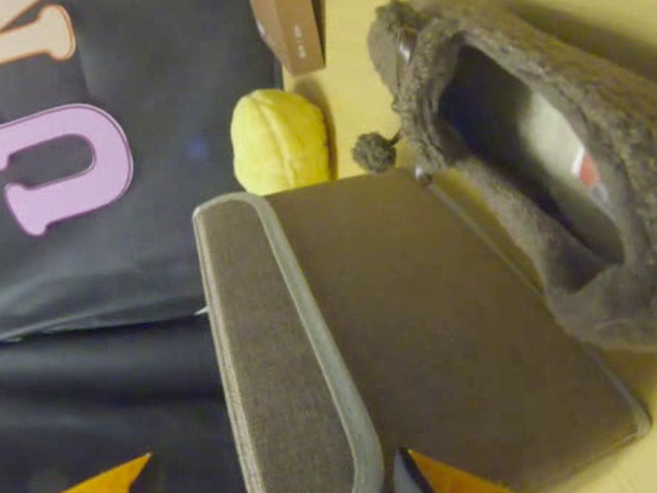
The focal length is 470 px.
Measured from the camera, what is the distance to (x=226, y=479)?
0.77 meters

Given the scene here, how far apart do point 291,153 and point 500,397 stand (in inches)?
16.23

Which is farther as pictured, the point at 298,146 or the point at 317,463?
the point at 298,146

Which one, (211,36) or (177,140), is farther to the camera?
(177,140)

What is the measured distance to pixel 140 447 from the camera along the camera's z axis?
82.4cm

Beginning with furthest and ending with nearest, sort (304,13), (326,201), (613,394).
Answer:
(304,13) → (326,201) → (613,394)

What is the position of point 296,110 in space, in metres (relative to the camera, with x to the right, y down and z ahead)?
(-0.035, -0.181, 0.526)

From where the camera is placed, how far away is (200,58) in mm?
828

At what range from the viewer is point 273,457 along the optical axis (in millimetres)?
146

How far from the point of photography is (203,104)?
90.1cm

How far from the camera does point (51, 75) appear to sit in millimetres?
759

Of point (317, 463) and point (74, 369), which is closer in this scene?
point (317, 463)

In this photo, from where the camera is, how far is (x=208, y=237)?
0.27m

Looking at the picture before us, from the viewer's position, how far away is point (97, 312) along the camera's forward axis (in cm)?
118.0

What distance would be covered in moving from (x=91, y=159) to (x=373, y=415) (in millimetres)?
957

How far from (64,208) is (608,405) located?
1100mm

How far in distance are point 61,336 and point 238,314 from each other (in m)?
1.16

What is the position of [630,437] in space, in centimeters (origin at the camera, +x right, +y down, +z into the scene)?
(12.9, 8.7, 15.3)

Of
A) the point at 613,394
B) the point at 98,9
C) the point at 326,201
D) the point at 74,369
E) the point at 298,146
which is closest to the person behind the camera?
the point at 613,394

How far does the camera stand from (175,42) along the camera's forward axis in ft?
2.59

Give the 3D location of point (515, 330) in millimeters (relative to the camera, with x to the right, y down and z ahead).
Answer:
(85, 42, 200)

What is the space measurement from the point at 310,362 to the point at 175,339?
101.0cm

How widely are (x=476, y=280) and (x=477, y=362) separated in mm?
60
